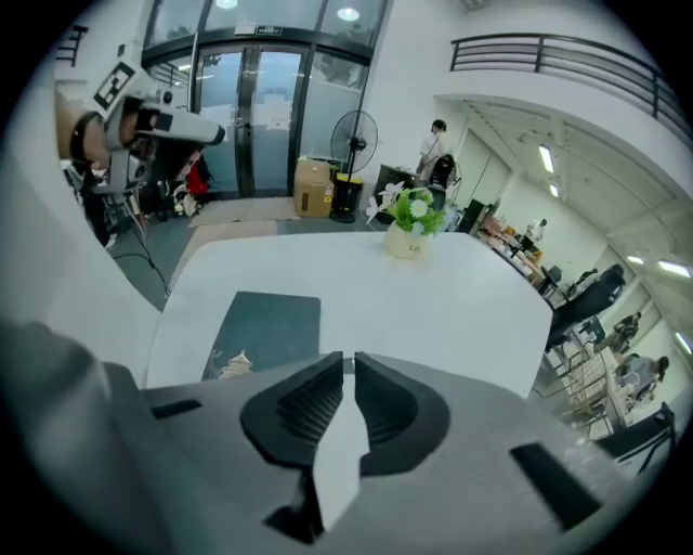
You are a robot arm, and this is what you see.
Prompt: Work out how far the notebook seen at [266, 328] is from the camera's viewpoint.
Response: 8.1 inches

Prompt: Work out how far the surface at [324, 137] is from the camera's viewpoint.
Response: 87.7 inches

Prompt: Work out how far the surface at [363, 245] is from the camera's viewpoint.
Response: 17.5 inches

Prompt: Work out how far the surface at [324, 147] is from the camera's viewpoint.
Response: 92.5 inches

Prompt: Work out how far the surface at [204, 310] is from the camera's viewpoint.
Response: 8.0 inches

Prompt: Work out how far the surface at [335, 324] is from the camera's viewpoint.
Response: 9.5 inches

